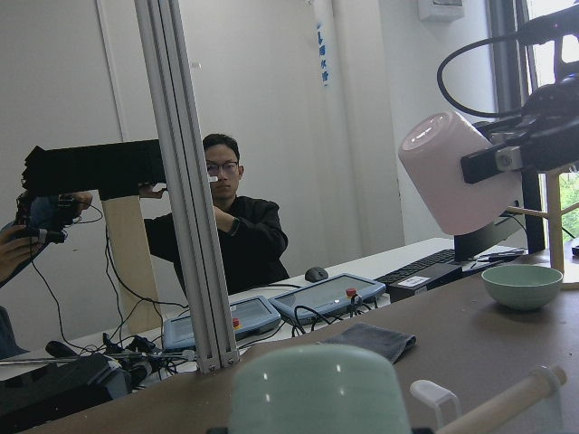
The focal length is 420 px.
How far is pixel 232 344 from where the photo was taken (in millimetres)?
699

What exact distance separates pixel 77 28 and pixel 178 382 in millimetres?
2244

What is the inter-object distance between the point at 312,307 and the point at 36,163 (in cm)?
80.3

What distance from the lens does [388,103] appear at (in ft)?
7.815

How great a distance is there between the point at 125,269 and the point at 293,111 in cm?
183.4

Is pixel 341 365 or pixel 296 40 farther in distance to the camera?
pixel 296 40

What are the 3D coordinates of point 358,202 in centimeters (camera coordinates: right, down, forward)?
(44.5, -11.3, 272.8)

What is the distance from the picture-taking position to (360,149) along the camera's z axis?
2624mm

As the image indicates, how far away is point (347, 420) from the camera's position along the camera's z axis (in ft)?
0.377

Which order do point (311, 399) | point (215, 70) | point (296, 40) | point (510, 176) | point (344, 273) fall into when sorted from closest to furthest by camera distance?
point (311, 399), point (510, 176), point (344, 273), point (215, 70), point (296, 40)

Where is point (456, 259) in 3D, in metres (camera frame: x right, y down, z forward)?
(0.399, 0.097, 1.009)

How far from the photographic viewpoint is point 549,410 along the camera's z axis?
0.263m

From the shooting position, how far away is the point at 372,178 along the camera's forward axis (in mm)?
2596

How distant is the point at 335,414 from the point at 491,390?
1.683 feet

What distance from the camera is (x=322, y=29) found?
8.333 feet

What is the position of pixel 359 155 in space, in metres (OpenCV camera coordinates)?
(0.436, -0.398, 2.636)

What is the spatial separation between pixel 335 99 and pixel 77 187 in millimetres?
1855

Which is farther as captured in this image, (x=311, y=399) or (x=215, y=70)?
(x=215, y=70)

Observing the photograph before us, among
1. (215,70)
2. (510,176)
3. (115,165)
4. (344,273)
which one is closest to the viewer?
(510,176)

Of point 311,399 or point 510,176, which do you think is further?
point 510,176

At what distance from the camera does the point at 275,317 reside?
107.8cm

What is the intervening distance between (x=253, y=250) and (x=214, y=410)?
3.094ft

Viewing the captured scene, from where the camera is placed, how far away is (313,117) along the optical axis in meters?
2.812
